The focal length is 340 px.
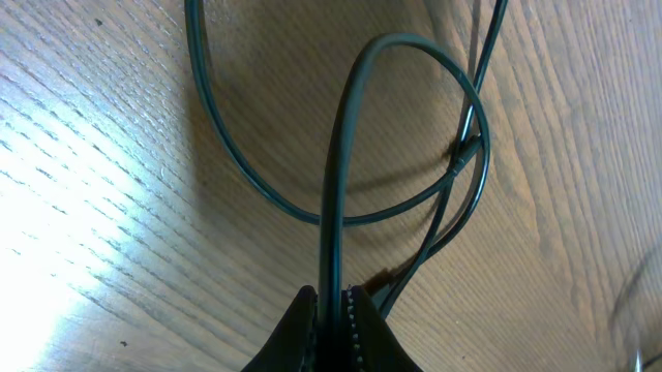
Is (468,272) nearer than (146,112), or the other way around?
(146,112)

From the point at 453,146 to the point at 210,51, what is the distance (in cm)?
13.3

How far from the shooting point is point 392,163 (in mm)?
175

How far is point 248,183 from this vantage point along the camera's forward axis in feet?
0.483

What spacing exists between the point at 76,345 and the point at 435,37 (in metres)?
0.211

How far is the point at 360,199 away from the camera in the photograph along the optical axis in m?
0.174

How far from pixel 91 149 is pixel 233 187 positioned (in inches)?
2.07

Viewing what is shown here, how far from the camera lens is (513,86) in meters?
0.194

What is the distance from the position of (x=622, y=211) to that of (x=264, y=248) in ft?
1.028

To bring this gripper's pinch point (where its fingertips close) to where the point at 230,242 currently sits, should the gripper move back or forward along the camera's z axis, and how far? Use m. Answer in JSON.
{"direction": "forward", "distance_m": 0.057}

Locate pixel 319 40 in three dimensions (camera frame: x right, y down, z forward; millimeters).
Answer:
(-6, -61, 141)

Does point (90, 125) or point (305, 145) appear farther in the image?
point (305, 145)

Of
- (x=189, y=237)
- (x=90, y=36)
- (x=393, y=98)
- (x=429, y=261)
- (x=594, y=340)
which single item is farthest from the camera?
(x=594, y=340)

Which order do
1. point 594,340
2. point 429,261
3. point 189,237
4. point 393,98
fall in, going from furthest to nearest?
1. point 594,340
2. point 429,261
3. point 393,98
4. point 189,237

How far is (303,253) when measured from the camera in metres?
0.169

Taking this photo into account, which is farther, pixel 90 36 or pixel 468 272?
pixel 468 272

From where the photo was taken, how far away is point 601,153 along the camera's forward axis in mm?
251

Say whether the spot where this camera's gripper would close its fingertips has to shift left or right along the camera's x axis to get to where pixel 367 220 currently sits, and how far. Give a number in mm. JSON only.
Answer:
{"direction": "right", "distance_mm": 19}

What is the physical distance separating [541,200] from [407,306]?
0.123 meters

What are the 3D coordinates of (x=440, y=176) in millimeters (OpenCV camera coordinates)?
(61, -6, 191)

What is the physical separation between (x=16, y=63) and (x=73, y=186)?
0.042m

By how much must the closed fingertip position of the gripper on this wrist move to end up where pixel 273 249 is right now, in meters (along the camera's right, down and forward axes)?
(-0.028, -0.003, 0.067)

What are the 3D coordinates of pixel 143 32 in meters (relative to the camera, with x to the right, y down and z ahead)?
(-0.067, -0.054, 0.116)

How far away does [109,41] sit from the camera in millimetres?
113

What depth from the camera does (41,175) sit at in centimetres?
11.6

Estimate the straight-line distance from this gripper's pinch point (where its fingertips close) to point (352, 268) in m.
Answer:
0.092

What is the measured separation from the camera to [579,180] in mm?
249
